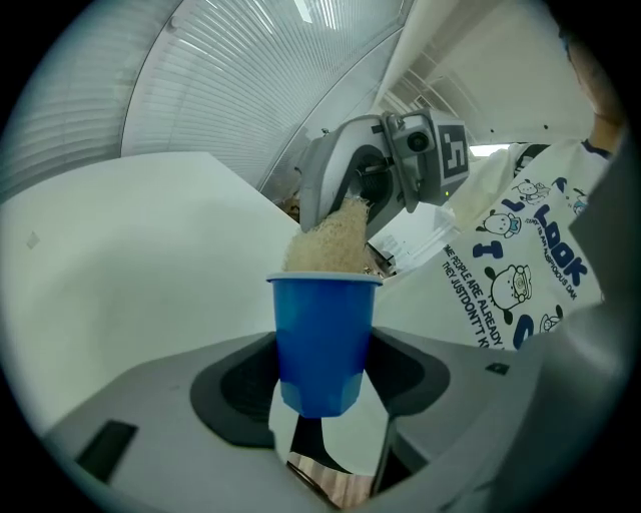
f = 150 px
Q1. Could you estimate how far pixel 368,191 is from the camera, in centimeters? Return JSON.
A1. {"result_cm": 13.5}

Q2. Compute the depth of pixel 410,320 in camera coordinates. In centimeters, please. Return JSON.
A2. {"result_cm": 13.7}

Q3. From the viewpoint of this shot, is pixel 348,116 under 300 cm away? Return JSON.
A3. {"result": true}

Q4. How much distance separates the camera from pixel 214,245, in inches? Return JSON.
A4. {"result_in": 9.0}

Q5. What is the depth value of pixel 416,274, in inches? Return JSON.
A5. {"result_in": 6.8}

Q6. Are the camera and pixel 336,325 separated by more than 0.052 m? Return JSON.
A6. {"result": true}

